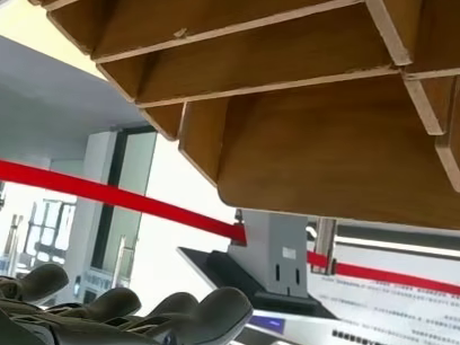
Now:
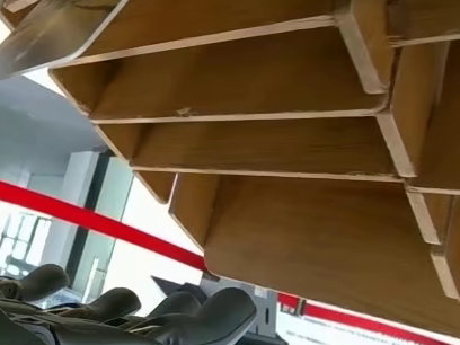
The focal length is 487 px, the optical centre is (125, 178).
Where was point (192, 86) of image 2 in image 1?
[187, 8]
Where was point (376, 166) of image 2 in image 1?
[372, 60]
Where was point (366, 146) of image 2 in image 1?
[362, 42]
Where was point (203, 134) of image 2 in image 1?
[204, 61]
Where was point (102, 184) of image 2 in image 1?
[122, 162]
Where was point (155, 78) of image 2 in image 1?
[151, 8]
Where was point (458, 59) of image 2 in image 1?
out of view
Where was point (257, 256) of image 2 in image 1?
[270, 183]
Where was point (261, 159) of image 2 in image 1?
[261, 74]
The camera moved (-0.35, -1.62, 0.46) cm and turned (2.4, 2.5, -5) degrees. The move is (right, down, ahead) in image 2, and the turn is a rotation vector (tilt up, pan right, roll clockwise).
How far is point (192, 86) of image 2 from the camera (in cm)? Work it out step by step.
Match in image 1: (187, 8)
Lens distortion: small
Corrected for the turn = (187, 8) rotated by (-2.4, -2.5, 5) degrees = (178, 36)
Disparity in y = 36 − 86 = -50 px
Pixels from centre = 36 − 178 = -142 px
Depth = (focal length × move down − pixels from centre × move ahead) ÷ disparity = (487 × (-1.62) − (-142) × 0.46) ÷ (-50) = (-788.94 − (-65.32)) ÷ (-50) = -723.62 ÷ (-50) = 14.5 cm
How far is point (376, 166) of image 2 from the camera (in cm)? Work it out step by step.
Match in image 1: (372, 60)
Lens distortion: small
Corrected for the turn = (372, 60) rotated by (-2.4, -2.5, 5) degrees = (352, 104)
Disparity in y = 104 − 166 = -62 px
Pixels from centre = 104 − 178 = -74 px
Depth = (focal length × move down − pixels from centre × move ahead) ÷ disparity = (487 × (-1.62) − (-74) × 0.46) ÷ (-62) = (-788.94 − (-34.04)) ÷ (-62) = -754.9 ÷ (-62) = 12.2 cm
